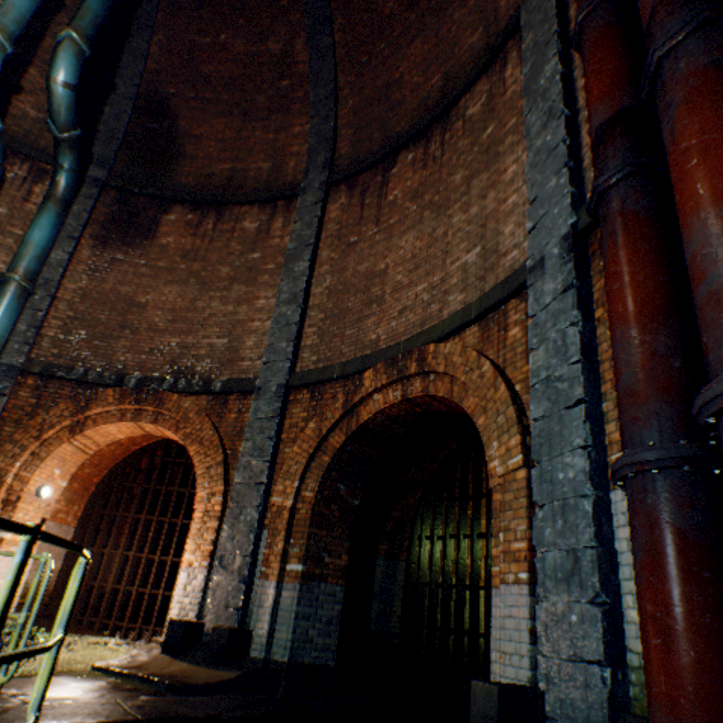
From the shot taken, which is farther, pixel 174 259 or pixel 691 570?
pixel 174 259

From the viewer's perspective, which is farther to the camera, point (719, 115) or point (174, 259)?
point (174, 259)

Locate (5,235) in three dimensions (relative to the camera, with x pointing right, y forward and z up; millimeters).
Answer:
(-7554, 10471, 2612)

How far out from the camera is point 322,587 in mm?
6955

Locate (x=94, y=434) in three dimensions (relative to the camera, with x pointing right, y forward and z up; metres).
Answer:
(-5.28, 9.40, -1.49)

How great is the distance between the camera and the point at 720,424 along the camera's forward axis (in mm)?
1992

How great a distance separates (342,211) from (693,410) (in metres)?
9.21

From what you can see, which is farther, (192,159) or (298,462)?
(192,159)

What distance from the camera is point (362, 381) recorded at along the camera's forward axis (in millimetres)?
7569

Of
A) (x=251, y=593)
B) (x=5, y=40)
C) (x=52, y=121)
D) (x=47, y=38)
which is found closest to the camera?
(x=251, y=593)

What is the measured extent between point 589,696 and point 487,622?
486cm

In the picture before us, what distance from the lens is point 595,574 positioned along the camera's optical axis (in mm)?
3278

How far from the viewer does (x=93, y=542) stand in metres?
11.5

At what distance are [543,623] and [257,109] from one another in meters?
13.1

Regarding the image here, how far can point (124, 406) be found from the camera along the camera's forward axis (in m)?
9.36

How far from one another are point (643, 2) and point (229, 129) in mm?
11353

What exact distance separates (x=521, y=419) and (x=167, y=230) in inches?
389

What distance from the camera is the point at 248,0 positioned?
13.0m

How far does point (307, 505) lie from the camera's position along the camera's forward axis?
23.9ft

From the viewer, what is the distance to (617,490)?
3553 mm

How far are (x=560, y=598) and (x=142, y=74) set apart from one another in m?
14.7

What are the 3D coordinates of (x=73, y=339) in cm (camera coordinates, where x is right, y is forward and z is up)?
(-596, 1001, 40)

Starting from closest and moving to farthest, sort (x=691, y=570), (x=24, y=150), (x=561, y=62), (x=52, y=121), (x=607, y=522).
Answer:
(x=691, y=570), (x=607, y=522), (x=561, y=62), (x=52, y=121), (x=24, y=150)
